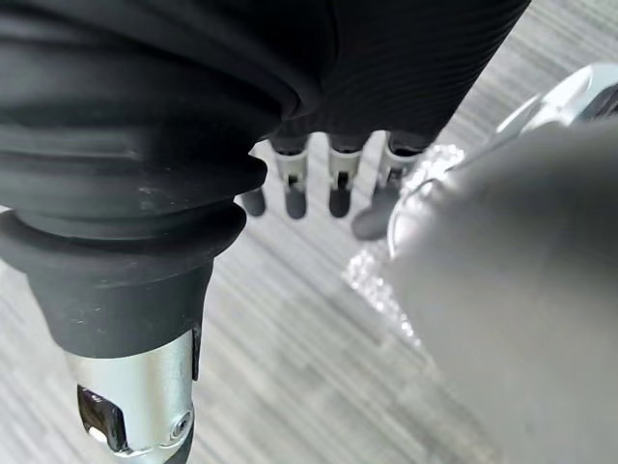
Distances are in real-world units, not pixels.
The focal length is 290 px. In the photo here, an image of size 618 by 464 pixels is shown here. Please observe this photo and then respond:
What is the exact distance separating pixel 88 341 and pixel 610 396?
0.21m

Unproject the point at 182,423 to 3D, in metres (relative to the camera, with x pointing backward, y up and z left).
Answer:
(-0.091, -0.056, 0.037)

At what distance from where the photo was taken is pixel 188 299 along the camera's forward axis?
0.249ft

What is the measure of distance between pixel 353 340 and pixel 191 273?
0.55 meters

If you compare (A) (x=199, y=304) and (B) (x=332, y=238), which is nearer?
(A) (x=199, y=304)

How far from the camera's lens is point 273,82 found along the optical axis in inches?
2.27

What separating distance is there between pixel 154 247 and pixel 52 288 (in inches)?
0.96

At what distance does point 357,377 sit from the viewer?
1.865 feet

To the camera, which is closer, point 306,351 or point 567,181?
point 567,181

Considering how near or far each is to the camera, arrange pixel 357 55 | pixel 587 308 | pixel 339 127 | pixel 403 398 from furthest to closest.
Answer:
pixel 403 398 > pixel 587 308 > pixel 339 127 > pixel 357 55

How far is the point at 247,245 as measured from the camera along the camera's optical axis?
2.021 feet

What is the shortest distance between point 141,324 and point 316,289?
53.5 centimetres

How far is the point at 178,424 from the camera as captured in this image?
0.09 metres

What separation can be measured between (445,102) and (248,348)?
58.9 centimetres

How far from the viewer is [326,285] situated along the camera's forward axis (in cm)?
59.5

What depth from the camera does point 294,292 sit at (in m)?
0.60

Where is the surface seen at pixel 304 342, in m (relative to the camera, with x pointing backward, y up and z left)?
(-0.585, -0.197, -0.005)

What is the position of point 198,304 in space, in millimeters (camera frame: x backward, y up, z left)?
(-81, -17, 29)

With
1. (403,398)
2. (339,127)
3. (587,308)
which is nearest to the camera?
(339,127)

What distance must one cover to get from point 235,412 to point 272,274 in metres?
0.28

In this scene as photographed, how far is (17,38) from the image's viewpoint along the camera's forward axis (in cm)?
3.7

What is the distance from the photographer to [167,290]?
0.07 metres

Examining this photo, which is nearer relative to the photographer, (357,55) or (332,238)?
(357,55)
